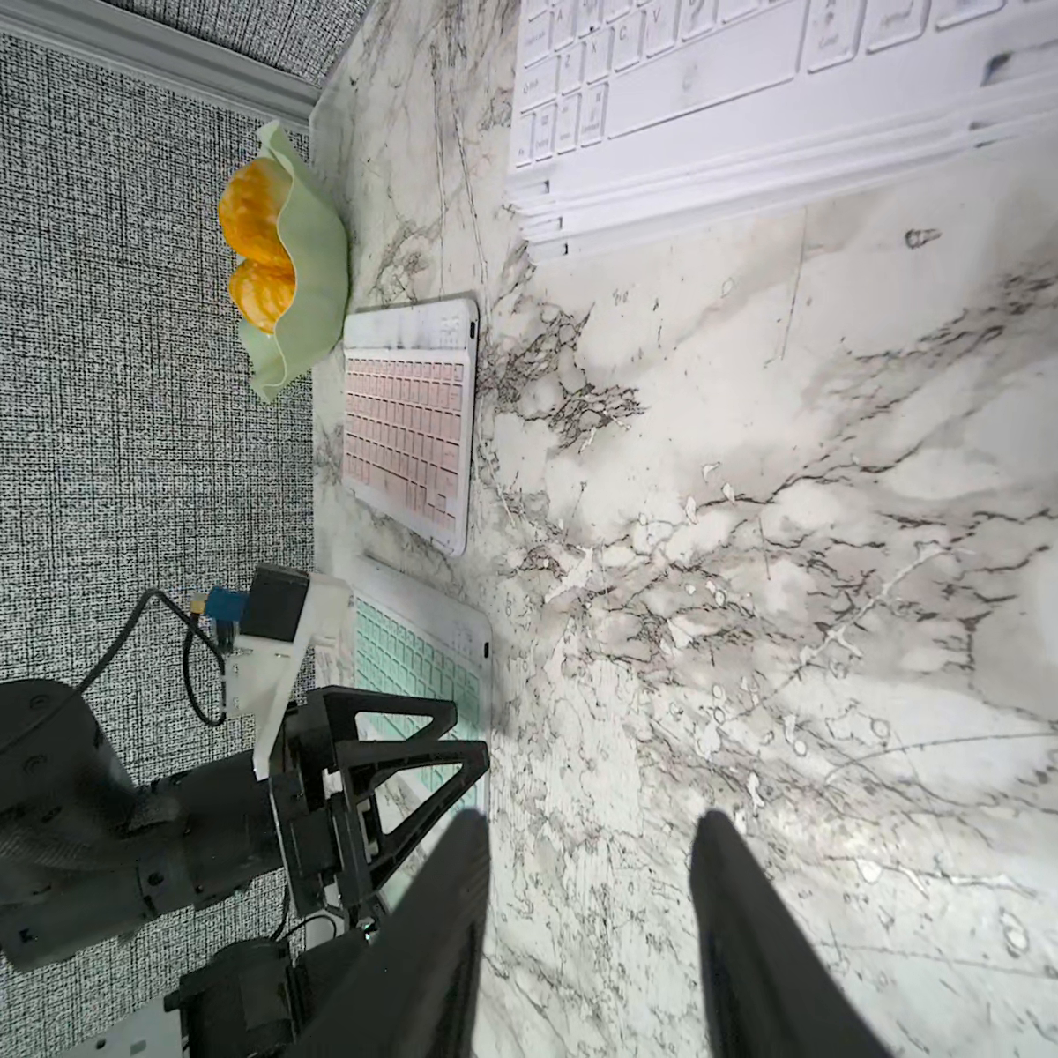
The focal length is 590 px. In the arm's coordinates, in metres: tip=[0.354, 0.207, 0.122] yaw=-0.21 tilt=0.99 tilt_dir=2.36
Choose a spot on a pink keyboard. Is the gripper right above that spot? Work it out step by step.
Pink keyboard: at (405, 398)
Where the gripper would land: (914, 713)
Offset right in the picture ≈ -0.359 m
Offset up in the picture ≈ 0.132 m
Picture right, in the arm's axes = (cos(yaw), sin(yaw)) = (cos(-0.21), sin(-0.21)) = (0.978, -0.208)
Picture up, in the arm's axes = (-sin(yaw), cos(yaw)) = (0.208, 0.978)
Move = offset right × picture right + offset up × picture up = -0.359 × (0.978, -0.208) + 0.132 × (0.208, 0.978) = (-0.324, 0.204) m
Target = tip + move = (0.354, 0.207) + (-0.324, 0.204) = (0.030, 0.411) m
Length of the move = √((-0.324)² + 0.204²) = 0.383 m
Lined up (within 0.02 m)? 0.383 ≥ 0.02, so no
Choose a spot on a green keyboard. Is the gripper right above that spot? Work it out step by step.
Green keyboard: at (398, 663)
Where the gripper would land: (914, 713)
Offset right in the picture ≈ -0.396 m
Offset up in the picture ≈ -0.059 m (measured in the arm's xy plane; from this camera angle, the point appears above the landing spot)
Picture right, in the arm's axes = (cos(yaw), sin(yaw)) = (cos(-0.21), sin(-0.21)) = (0.978, -0.208)
Picture up, in the arm's axes = (-sin(yaw), cos(yaw)) = (0.208, 0.978)
Move = offset right × picture right + offset up × picture up = -0.396 × (0.978, -0.208) + (-0.059) × (0.208, 0.978) = (-0.400, 0.025) m
Target = tip + move = (0.354, 0.207) + (-0.400, 0.025) = (-0.046, 0.232) m
Length of the move = √((-0.400)² + 0.025²) = 0.401 m
Lined up (within 0.02 m)? 0.401 ≥ 0.02, so no
